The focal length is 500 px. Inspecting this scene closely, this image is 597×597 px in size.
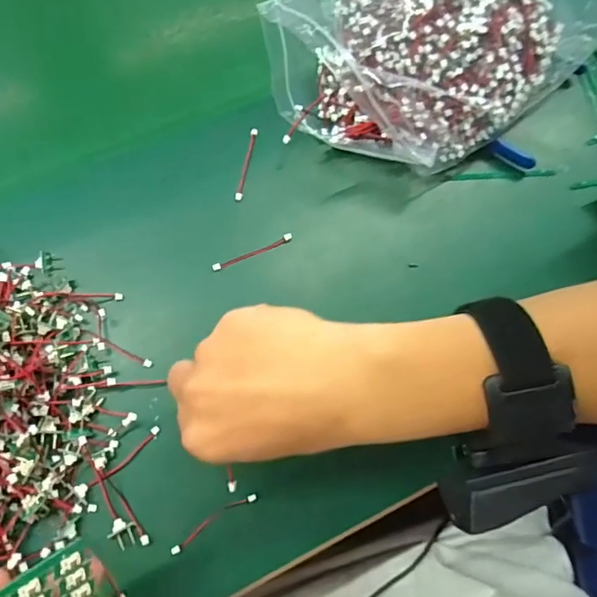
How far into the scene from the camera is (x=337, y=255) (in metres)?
0.357

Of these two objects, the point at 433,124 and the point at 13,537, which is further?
the point at 433,124

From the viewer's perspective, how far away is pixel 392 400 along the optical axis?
8.61 inches

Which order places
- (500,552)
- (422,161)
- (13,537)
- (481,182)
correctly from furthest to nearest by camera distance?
(500,552) → (481,182) → (422,161) → (13,537)

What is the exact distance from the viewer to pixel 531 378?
210mm

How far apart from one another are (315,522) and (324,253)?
182 millimetres

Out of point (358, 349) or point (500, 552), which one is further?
point (500, 552)

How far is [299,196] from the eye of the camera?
14.64 inches

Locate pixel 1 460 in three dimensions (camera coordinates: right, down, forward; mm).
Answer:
(-165, 89, 266)

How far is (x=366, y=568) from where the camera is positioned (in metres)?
0.411

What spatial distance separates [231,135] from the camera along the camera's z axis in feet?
1.223

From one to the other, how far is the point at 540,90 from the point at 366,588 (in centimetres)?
40.4

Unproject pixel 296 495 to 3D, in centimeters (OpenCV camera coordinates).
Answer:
(-0.2, 13.1, 33.2)

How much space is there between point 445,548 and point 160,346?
1.016ft

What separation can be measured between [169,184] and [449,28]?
0.706ft

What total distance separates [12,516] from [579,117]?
48.5cm

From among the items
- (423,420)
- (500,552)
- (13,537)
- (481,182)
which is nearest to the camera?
(423,420)

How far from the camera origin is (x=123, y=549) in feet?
0.927

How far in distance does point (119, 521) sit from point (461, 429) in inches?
7.96

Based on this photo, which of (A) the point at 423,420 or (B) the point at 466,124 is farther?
(B) the point at 466,124

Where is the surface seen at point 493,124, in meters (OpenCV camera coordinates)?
(0.135, -0.122, 0.367)

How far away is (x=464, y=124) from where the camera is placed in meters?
0.362

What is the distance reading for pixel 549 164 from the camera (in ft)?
1.296
